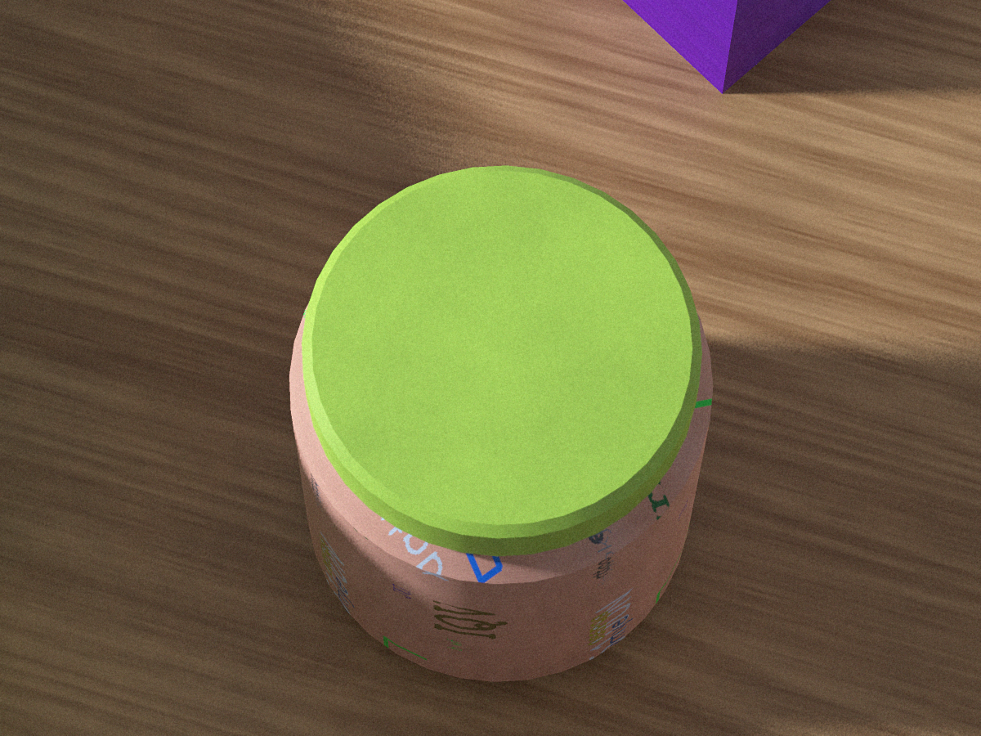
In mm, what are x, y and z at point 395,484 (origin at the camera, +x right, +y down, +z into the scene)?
(-18, 22, 606)

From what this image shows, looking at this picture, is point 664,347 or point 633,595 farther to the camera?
point 633,595

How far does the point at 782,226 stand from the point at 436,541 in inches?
6.08

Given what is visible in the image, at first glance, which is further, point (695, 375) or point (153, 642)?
point (153, 642)

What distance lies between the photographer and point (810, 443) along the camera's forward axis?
2.333 feet

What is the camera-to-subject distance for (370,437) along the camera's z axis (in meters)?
0.61

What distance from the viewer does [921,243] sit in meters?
0.73

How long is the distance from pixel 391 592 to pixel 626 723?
72 mm

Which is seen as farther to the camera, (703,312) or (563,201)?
(703,312)

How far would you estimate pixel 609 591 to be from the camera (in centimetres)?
64.6

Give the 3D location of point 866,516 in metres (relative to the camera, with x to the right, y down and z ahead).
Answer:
(0.083, 0.033, 0.705)

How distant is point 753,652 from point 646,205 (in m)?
0.11

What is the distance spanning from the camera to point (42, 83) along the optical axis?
742mm

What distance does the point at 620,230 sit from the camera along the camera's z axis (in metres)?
0.62

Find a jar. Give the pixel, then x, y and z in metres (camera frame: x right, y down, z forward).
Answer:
(500, 421), at (0.002, 0.010, 0.610)

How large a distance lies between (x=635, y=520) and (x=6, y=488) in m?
0.16

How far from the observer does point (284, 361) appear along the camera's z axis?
0.72m

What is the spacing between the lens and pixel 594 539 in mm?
619
